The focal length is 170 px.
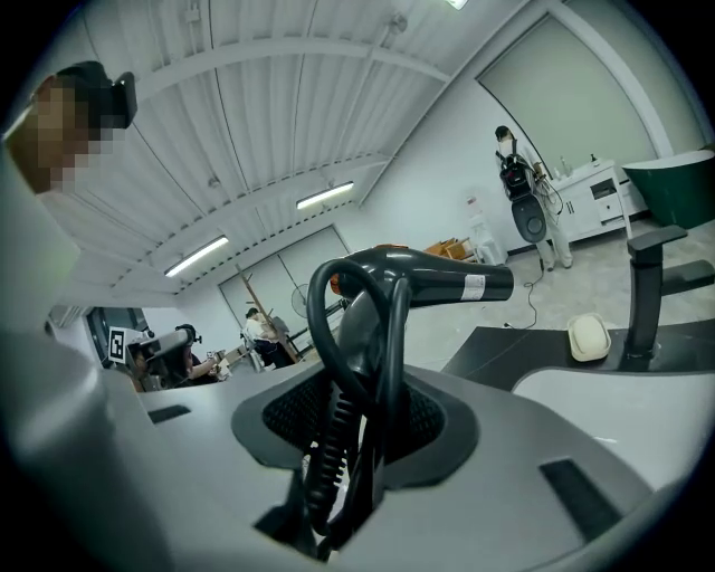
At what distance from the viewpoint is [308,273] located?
4.304 metres

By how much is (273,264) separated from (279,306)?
3.610ft

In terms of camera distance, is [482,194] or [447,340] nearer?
[447,340]

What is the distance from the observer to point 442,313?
210.0 cm

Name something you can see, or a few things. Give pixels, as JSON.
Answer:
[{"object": "black hair dryer", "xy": [430, 274]}]

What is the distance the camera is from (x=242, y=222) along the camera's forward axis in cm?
264.9

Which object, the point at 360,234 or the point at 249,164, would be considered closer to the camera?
the point at 249,164

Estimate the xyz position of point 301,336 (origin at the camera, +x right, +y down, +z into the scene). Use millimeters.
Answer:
(-1506, 1434, 4106)

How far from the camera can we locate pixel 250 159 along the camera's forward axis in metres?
1.558

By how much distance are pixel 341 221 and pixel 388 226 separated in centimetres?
131.1

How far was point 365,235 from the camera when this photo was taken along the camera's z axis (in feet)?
15.607

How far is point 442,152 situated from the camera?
2260 millimetres

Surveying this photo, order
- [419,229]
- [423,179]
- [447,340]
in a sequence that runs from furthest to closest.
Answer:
[419,229] > [423,179] > [447,340]

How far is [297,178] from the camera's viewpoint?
237.8 cm

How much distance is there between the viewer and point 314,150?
6.725 ft

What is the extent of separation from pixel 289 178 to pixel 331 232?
2.286 metres

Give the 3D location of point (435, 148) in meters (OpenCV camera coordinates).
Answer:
(1.299, -2.293, 2.315)

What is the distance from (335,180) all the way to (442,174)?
2065 millimetres
